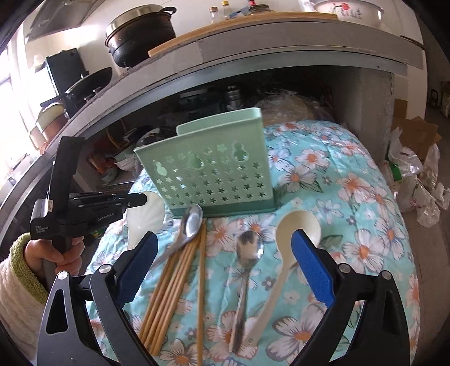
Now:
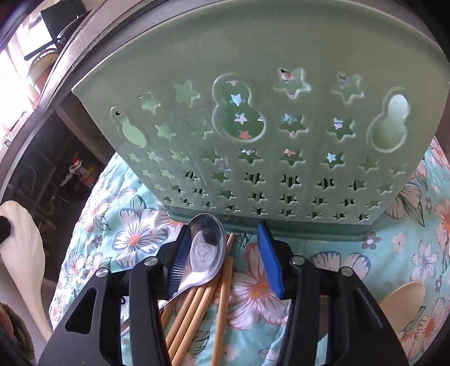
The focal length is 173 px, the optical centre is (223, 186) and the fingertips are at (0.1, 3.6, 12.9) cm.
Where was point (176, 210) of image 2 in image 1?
[176, 211]
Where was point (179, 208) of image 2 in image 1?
[178, 208]
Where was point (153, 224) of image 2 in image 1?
[165, 220]
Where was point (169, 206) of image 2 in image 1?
[173, 209]
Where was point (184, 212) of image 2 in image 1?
[180, 211]
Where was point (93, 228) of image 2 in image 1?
[122, 232]
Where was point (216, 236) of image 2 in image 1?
[197, 215]
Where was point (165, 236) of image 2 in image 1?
[171, 225]
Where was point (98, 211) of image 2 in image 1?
[125, 222]
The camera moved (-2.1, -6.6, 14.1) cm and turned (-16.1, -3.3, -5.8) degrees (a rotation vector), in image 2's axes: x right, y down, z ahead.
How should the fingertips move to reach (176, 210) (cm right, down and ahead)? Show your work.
Match in image 1: (176, 211)
Lens distortion: small
With the camera's turn undone = (176, 211) rotated by (16.1, 3.3, 5.8) degrees = (187, 158)
Shift in y = 158 - 210 = -52 px
Pixels from centre = 158 - 186 = -28 px
Depth = (focal length * move down - pixels from centre * move ahead) / shift = (173 * (-6.6) - (-28) * 14.1) / (-52) = (-1141.8 - (-394.8)) / (-52) = -747 / (-52) = 14.4 cm
Right of the camera ~ -4.0 cm
Down from the camera ~ 2.1 cm
From the fingertips = (right, down, depth) - fingertips = (-4.0, 2.1, 14.4) - (0.1, 3.6, 12.9) = (-4.1, -1.5, 1.5) cm
Between the fingers? no
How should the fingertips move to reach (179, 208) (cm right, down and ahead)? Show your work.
Match in image 1: (178, 208)
Lens distortion: small
With the camera's turn undone = (178, 208) rotated by (16.1, 3.3, 5.8) degrees = (189, 155)
Shift in y = 155 - 208 = -53 px
Pixels from centre = 155 - 186 = -31 px
Depth = (focal length * move down - pixels from centre * move ahead) / shift = (173 * (-6.6) - (-31) * 14.1) / (-53) = (-1141.8 - (-437.1)) / (-53) = -704.7 / (-53) = 13.3 cm
Right of the camera = (x - centre x) * depth / focal length = (179 - 223) * 13.3 / 173 = -3.4 cm
Down from the camera = (y - centre y) * depth / focal length = (208 - 186) * 13.3 / 173 = 1.7 cm
From the fingertips = (right, down, depth) - fingertips = (-3.4, 1.7, 13.3) - (0.1, 3.6, 12.9) = (-3.5, -1.9, 0.4) cm
Between the fingers? maybe
